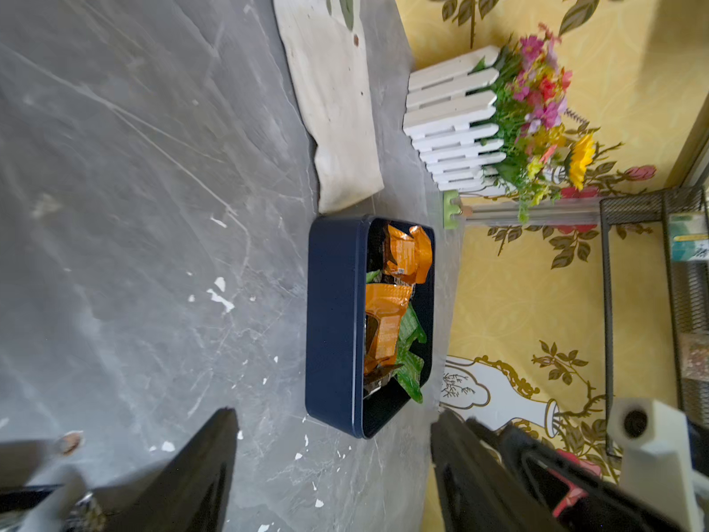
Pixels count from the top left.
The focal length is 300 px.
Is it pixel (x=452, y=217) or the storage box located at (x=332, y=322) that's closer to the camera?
the storage box located at (x=332, y=322)
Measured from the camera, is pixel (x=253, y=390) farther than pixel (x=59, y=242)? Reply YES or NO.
YES
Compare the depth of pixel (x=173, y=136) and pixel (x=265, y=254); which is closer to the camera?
pixel (x=173, y=136)
